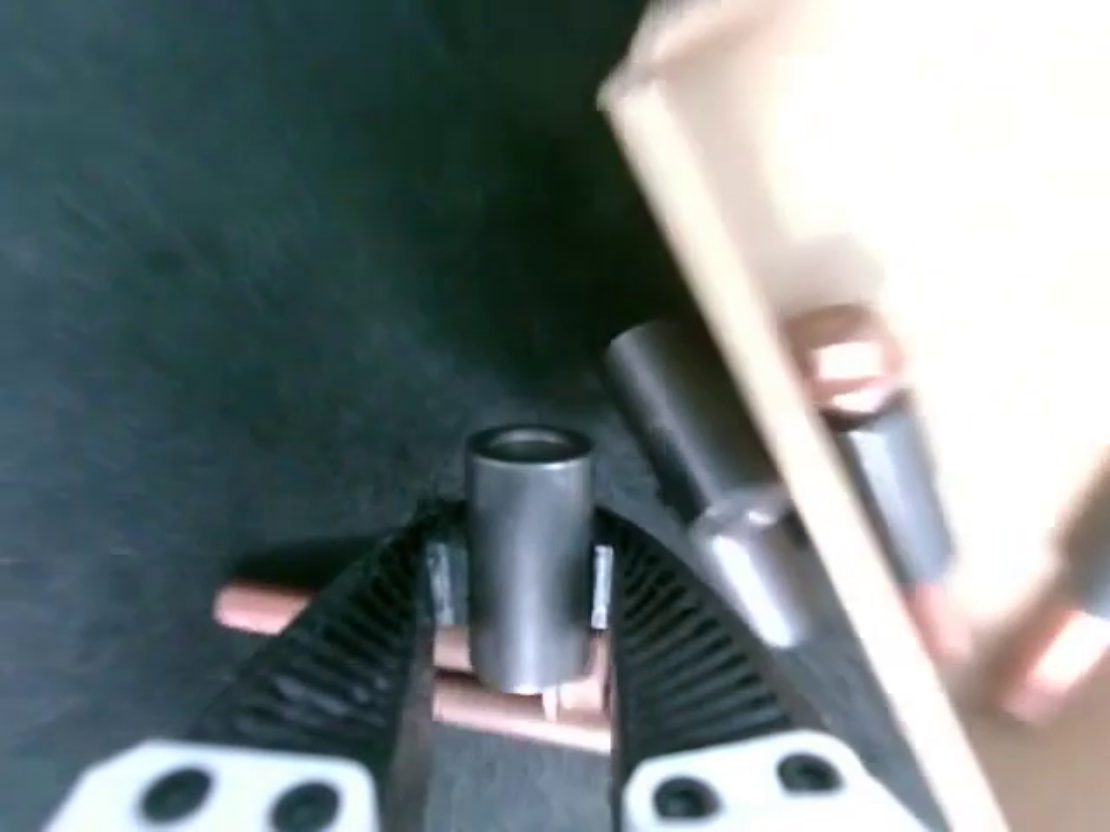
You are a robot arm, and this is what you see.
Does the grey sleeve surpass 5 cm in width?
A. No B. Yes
A
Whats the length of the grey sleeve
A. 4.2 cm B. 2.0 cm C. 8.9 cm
A
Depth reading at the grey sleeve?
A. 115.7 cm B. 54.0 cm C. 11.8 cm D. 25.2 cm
C
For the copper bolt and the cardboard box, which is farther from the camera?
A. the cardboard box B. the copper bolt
B
